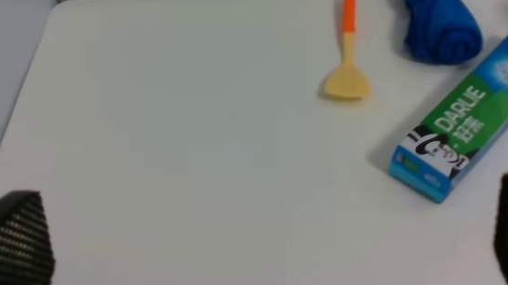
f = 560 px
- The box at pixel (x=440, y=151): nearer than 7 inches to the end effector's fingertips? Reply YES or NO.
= NO
